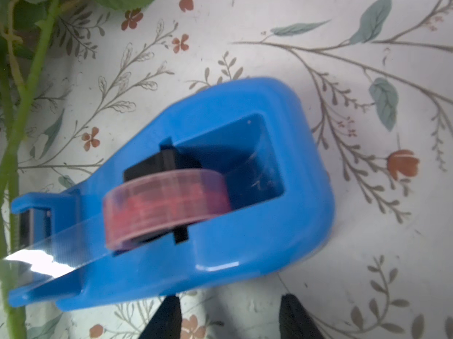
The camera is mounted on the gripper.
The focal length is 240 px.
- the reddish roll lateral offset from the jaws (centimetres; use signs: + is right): -2.4
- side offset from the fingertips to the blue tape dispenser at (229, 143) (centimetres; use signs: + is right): -0.1
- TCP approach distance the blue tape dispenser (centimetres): 2.5
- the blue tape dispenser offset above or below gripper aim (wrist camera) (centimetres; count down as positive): -5.5
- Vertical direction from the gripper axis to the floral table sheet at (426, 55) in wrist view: up
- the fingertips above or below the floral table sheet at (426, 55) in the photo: below
